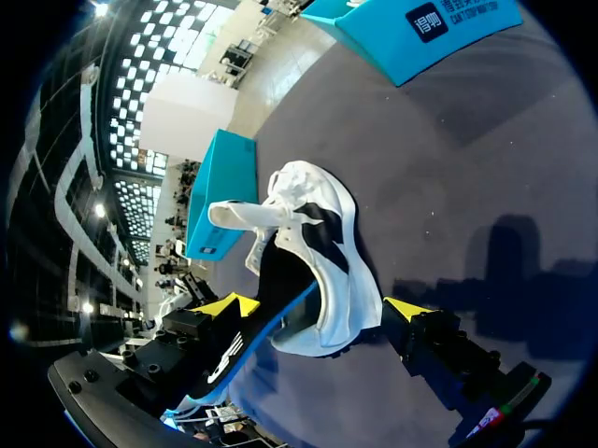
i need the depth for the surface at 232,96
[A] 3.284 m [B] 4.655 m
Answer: B
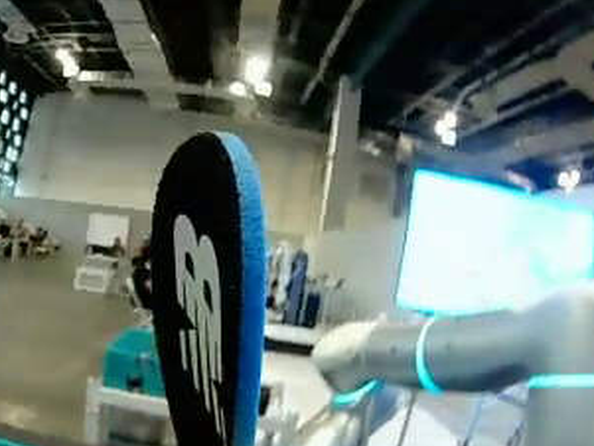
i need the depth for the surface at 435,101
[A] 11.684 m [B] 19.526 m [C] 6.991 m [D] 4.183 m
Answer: C
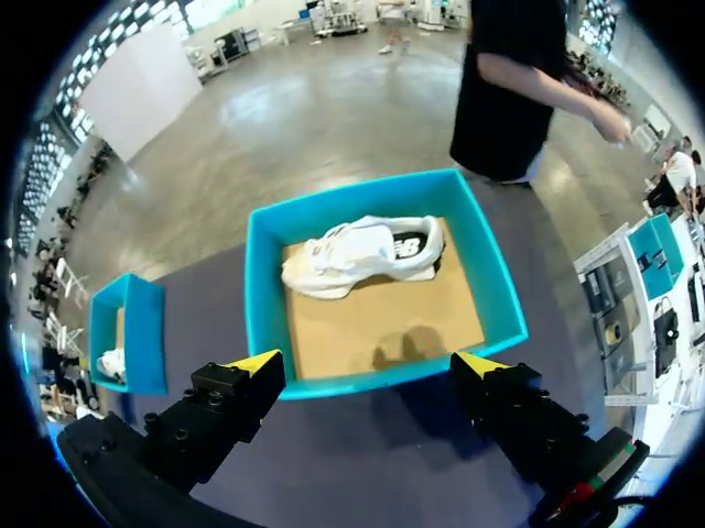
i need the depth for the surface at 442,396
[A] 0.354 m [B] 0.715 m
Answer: A
